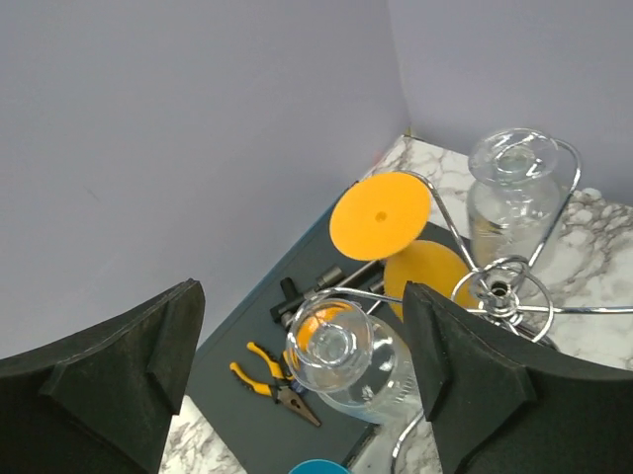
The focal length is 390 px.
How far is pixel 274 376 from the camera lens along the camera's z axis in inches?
21.19

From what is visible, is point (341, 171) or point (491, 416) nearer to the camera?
point (491, 416)

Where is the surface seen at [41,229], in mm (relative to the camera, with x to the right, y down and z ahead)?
(-312, -14, 429)

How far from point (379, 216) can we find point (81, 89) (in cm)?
34.6

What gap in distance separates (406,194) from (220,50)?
0.35m

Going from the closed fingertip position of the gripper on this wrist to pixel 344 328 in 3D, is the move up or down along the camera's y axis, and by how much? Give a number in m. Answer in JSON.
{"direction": "down", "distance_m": 0.033}

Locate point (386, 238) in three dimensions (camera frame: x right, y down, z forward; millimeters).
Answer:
(46, -2, 266)

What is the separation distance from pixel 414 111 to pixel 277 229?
38.4cm

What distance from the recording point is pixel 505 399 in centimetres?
7.0

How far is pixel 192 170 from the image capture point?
20.67 inches

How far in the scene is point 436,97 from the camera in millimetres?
725

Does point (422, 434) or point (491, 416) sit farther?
point (422, 434)

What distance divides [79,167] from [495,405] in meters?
0.48

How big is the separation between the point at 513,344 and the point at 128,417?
0.09 metres

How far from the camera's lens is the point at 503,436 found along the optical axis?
7.1cm

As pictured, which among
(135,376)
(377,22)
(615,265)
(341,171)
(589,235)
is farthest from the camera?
(341,171)

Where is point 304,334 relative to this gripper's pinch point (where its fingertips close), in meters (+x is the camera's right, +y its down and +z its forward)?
(-0.003, 0.039, 0.092)

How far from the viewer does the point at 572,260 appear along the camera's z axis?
55.4cm

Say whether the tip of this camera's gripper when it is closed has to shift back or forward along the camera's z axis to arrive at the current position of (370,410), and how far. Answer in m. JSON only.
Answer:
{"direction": "forward", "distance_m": 0.102}

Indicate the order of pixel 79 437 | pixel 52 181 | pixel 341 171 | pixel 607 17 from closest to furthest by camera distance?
pixel 79 437 → pixel 52 181 → pixel 607 17 → pixel 341 171

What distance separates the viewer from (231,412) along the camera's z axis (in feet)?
1.77

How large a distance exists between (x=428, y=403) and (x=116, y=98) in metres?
0.45

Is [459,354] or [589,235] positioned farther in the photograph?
[589,235]

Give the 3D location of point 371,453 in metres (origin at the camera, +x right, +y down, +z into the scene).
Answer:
(0.066, 0.272, 0.494)

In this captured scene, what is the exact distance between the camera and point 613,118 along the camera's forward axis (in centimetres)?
52.7

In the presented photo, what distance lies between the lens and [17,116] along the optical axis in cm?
37.4

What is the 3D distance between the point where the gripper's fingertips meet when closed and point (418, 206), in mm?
144
